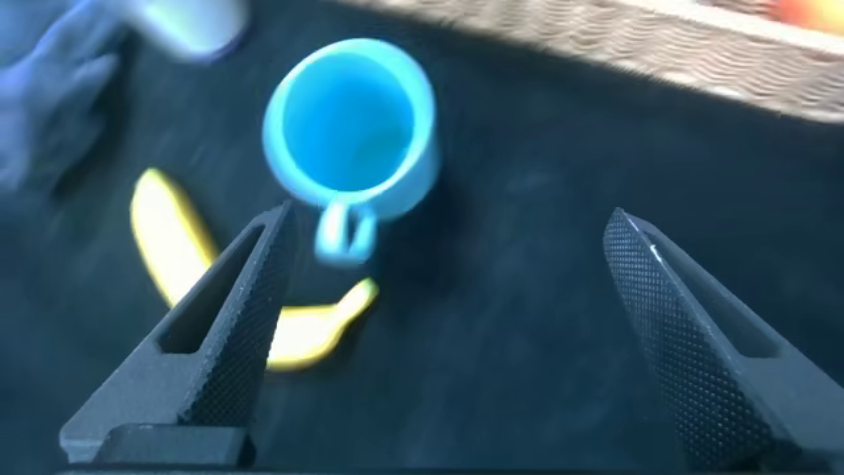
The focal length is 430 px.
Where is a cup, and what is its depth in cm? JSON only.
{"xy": [350, 140], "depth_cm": 28.3}
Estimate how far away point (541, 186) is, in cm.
27.9
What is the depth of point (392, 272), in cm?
28.6
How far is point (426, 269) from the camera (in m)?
0.284
